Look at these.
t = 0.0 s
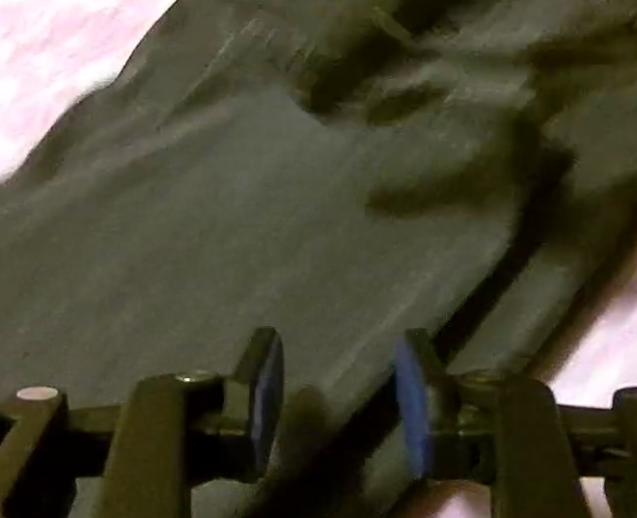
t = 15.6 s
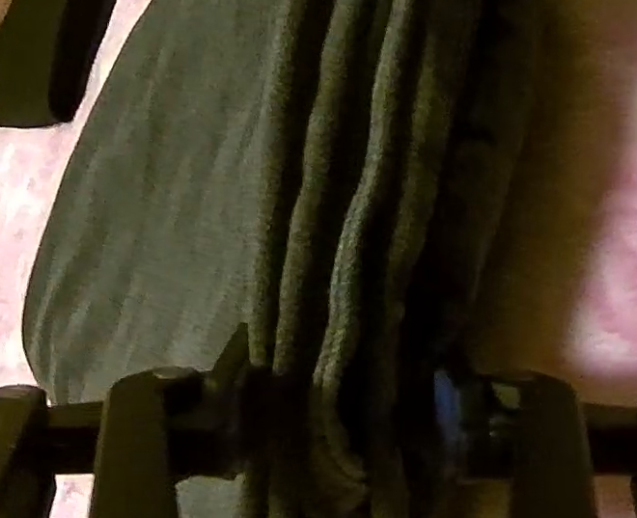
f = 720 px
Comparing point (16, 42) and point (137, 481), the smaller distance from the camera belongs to point (137, 481).
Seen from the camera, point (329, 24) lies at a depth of 0.12 meters.
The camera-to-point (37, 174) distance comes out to 0.52 meters.
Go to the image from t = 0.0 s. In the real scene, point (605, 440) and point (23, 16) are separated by 0.50 meters, point to point.
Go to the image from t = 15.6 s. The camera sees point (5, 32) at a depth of 0.65 meters.
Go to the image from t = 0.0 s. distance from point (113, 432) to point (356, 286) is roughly 0.10 meters
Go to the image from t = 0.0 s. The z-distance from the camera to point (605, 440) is 0.09 meters.
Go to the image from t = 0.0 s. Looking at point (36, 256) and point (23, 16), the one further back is point (23, 16).
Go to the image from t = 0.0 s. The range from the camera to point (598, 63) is 0.24 meters.
